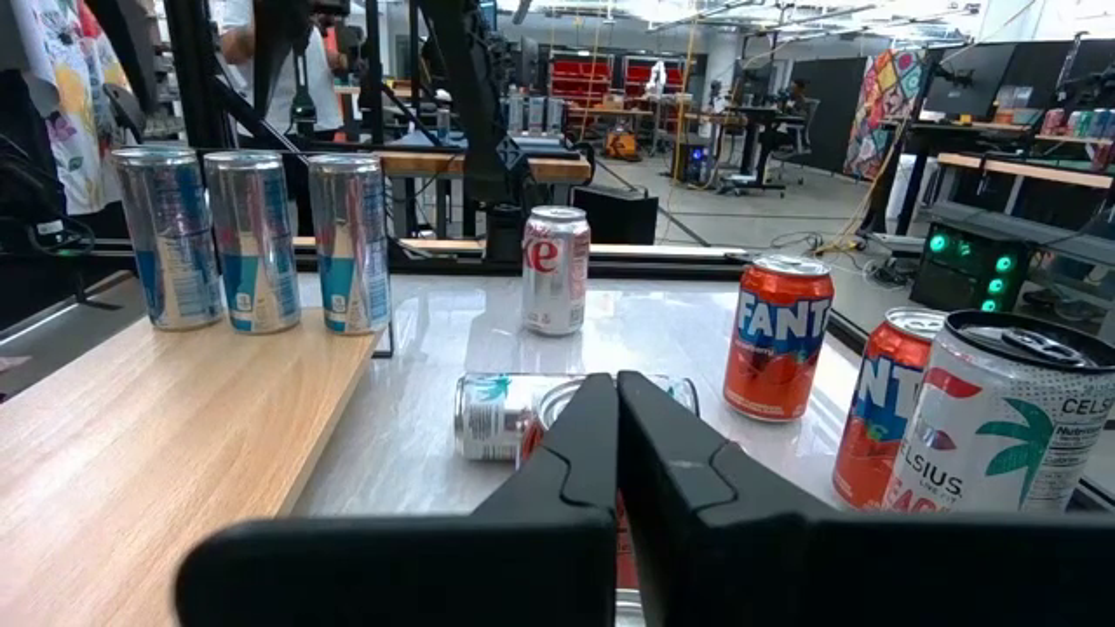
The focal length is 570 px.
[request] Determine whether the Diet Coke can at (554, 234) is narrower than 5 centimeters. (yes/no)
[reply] No.
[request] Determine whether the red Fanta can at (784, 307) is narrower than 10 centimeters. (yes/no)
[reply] Yes.
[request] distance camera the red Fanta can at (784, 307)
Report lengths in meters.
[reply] Roughly 0.409 meters.
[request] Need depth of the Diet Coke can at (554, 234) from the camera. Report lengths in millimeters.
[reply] I'd estimate 538 millimeters.
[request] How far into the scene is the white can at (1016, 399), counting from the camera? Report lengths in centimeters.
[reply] 19.8 centimeters from the camera.
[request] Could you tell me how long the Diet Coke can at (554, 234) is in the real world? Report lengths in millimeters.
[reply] Looks like 124 millimeters.
